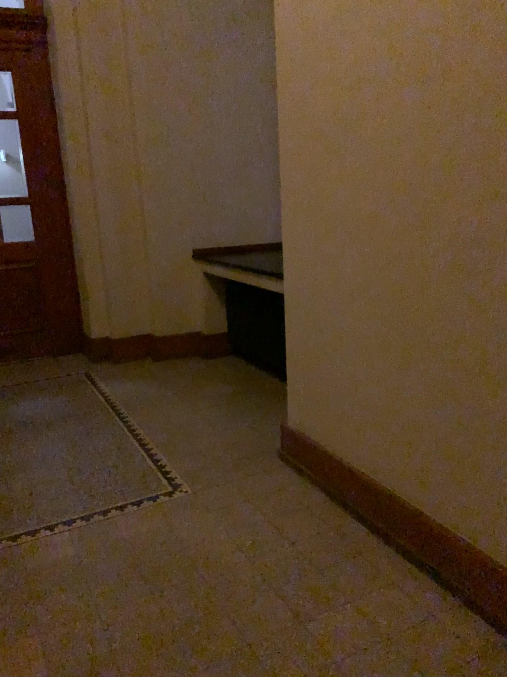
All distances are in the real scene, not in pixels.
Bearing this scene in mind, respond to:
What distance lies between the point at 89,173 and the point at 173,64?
3.63ft

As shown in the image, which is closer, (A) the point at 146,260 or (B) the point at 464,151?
(B) the point at 464,151

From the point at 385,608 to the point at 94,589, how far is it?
106cm

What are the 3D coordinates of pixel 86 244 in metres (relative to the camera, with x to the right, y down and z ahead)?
(-1.41, -0.80, 4.90)

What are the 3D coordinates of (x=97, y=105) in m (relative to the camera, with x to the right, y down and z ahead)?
(-1.25, -1.86, 4.60)

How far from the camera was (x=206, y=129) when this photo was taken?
4.84 m

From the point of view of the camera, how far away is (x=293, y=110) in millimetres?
2583

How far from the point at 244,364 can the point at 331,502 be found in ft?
7.20

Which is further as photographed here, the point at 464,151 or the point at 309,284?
the point at 309,284

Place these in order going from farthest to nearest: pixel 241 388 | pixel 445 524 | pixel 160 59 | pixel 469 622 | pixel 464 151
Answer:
pixel 160 59
pixel 241 388
pixel 445 524
pixel 469 622
pixel 464 151

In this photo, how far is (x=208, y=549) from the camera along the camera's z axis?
239 cm

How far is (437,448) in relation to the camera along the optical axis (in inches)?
82.2

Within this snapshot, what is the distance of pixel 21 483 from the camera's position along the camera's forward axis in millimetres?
2992

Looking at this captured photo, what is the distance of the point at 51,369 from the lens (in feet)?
16.2

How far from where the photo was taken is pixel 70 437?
11.6ft

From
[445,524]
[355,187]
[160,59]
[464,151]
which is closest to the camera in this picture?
[464,151]

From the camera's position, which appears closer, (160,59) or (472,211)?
(472,211)

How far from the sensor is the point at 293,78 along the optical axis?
254cm

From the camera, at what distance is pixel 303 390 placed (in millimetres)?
2902

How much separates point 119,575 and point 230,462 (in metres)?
1.02

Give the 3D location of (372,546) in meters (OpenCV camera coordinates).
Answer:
(0.48, 0.84, 2.35)

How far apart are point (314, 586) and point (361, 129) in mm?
1705

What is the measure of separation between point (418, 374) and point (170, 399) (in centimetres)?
234
